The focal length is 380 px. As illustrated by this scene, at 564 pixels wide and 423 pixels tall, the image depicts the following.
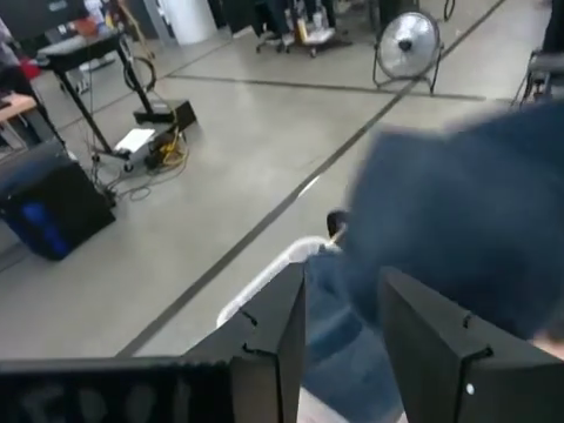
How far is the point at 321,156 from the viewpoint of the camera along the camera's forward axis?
2.63 metres

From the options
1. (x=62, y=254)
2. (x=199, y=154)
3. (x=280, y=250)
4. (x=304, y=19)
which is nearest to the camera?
(x=280, y=250)

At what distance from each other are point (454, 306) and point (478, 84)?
3271 millimetres

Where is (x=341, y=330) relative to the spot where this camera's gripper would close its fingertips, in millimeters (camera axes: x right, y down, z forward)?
(44, 105, 286)

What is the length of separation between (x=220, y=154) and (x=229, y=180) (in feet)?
1.39

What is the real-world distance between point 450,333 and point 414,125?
9.127 ft

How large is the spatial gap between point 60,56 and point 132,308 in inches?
75.18

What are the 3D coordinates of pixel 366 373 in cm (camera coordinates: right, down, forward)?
(8.3, 16.0, 36.9)

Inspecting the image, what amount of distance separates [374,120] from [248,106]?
1.33 metres

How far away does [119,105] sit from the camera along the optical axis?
13.775ft

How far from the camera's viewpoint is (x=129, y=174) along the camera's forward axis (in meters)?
3.18

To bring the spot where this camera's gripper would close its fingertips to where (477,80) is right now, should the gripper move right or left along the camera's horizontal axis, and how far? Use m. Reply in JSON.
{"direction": "right", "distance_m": 1.518}

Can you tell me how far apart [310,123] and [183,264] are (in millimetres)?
1544

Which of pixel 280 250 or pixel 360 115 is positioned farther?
pixel 360 115

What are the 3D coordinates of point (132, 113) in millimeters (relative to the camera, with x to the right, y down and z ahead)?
(-1462, -963, 3852)

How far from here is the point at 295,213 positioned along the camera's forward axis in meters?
2.24

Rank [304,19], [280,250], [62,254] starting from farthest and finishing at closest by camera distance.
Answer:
[304,19], [62,254], [280,250]

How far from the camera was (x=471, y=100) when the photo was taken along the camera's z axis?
266.3 centimetres

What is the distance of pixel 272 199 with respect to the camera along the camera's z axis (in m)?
2.40

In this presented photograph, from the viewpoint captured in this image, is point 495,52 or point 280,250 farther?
point 495,52

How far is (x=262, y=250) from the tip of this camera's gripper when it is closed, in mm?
1967

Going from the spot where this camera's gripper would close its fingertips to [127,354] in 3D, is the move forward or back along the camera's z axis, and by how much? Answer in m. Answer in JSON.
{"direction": "forward", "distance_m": 1.665}

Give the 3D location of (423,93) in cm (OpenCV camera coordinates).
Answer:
(112.5, -93.7, 293.9)

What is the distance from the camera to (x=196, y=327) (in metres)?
1.78

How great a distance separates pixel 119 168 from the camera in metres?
3.23

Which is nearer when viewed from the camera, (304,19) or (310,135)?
(310,135)

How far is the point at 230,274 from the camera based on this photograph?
199.2cm
